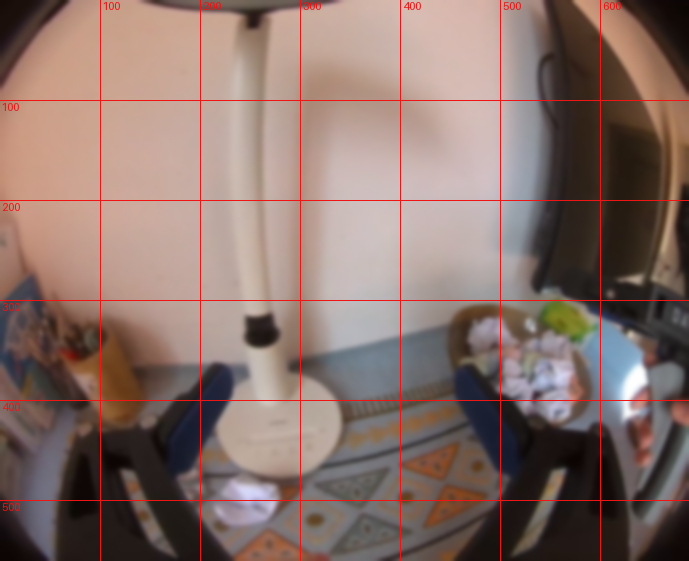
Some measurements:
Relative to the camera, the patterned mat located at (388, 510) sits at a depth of 21.9 cm.
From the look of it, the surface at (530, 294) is 48.5 cm from the camera.
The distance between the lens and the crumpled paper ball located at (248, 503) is 20.8 cm.
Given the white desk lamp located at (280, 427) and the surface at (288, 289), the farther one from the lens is the surface at (288, 289).
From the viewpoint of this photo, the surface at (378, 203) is 32.5 cm away.
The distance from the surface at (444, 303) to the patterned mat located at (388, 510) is 33.3 cm.
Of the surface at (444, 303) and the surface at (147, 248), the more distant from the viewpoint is the surface at (444, 303).
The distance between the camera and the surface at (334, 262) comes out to 35.4 cm.
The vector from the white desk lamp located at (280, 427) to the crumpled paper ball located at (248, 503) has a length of 11.2 cm.
